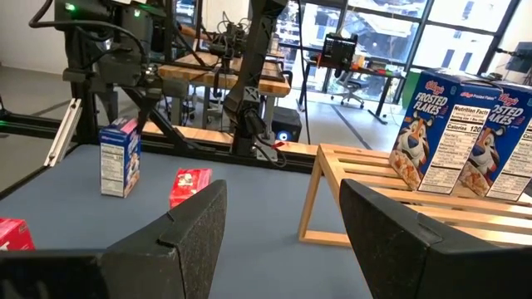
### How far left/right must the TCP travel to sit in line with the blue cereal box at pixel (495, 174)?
24.6 cm to the right

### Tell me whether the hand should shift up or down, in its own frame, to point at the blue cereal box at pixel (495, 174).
down

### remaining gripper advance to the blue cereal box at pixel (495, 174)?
17.3 cm

